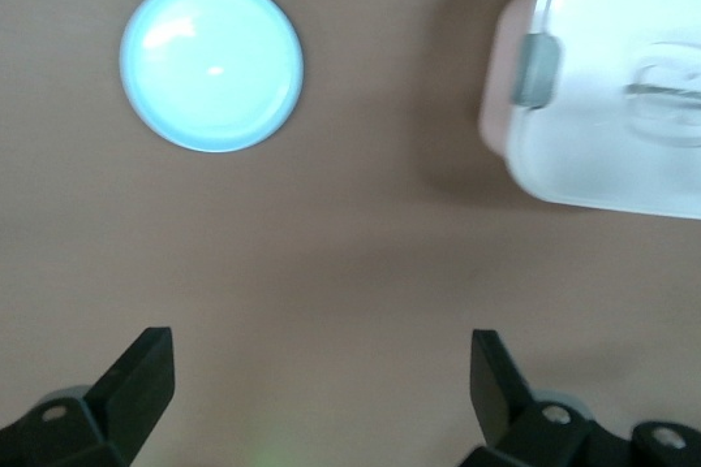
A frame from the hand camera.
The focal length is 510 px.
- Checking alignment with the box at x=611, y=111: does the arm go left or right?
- Right.
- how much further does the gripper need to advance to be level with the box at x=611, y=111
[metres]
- Approximately 0.320 metres.
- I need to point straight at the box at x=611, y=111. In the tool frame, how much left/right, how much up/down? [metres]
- 0.254 metres to the right and 0.087 metres up.
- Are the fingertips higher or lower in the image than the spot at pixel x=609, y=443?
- Higher.
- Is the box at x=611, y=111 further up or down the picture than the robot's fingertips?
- Up.
